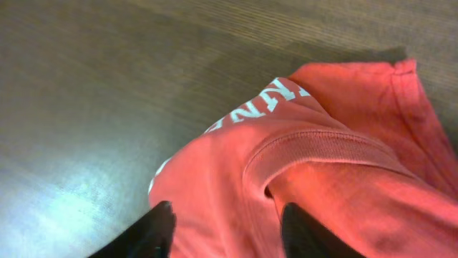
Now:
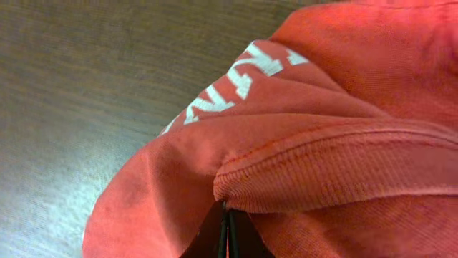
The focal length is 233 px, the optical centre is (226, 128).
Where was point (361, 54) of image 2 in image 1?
[341, 94]
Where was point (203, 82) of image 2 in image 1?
[239, 98]
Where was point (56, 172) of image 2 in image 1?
[117, 148]
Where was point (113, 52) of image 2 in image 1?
[179, 70]
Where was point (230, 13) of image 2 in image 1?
[263, 58]
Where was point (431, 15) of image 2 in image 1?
[384, 77]
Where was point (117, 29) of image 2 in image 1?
[185, 56]
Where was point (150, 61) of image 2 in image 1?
[204, 80]
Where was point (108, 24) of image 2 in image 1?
[179, 51]
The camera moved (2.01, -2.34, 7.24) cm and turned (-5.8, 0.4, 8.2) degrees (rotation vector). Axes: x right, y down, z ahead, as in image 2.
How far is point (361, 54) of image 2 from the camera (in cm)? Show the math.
Same point in image 1: (341, 94)
Lens distortion: small
Corrected for the turn = (341, 94) rotated by (5.8, -0.4, -8.2) degrees = (334, 53)
Disparity in x = 334 - 361 = -27 px
Pixels from centre = 334 - 226 = 108 px
Depth = (focal length · move right - pixels from centre · move ahead) / disparity = (233 · 2.01 - 108 · 7.24) / (-27) = (468.33 - 781.92) / (-27) = -313.59 / (-27) = 11.6 cm
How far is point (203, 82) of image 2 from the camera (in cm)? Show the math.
Same point in image 1: (239, 98)
Lens distortion: small
Corrected for the turn = (239, 98) rotated by (5.8, -0.4, -8.2) degrees = (231, 72)
Disparity in x = 231 - 203 = 28 px
Pixels from centre = 231 - 226 = 5 px
Depth = (focal length · move right - pixels from centre · move ahead) / disparity = (233 · 2.01 - 5 · 7.24) / 28 = (468.33 - 36.2) / 28 = 432.13 / 28 = 15.4 cm
